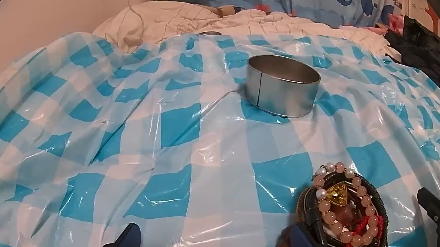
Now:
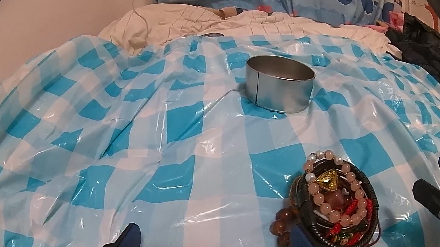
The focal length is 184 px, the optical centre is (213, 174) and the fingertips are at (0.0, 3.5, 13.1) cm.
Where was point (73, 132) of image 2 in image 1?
[62, 135]
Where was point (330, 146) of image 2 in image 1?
[337, 155]
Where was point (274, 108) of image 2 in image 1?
[277, 111]
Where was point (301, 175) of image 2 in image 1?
[308, 188]
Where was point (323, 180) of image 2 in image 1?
[332, 194]
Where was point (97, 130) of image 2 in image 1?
[87, 133]
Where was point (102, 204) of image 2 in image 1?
[91, 217]
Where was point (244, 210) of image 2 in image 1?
[247, 229]
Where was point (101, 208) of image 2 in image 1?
[90, 221]
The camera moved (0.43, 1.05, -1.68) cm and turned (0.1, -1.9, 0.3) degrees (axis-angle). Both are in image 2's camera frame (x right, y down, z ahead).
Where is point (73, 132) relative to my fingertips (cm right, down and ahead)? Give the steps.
Match in image 1: (62, 135)
Lens distortion: too large to triangulate
Depth by eye ≈ 21.2 cm
Right of the camera ≈ -21.1 cm
Down from the camera ≈ -6.3 cm
Offset = (right, down, depth) - fingertips = (-21.1, -6.3, 21.2) - (0.0, 3.5, 13.1) = (-21.1, -9.8, 8.1) cm
Between the fingers? no
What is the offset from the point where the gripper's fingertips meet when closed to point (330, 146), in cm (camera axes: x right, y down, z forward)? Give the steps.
Match in image 1: (337, 155)
Lens distortion: too large to triangulate
Depth by eye ≈ 16.9 cm
Right of the camera ≈ 12.7 cm
Down from the camera ≈ -3.0 cm
Offset = (right, down, depth) - fingertips = (12.7, -3.0, 16.9) - (0.0, 3.5, 13.1) = (12.7, -6.5, 3.8) cm
Between the fingers? no
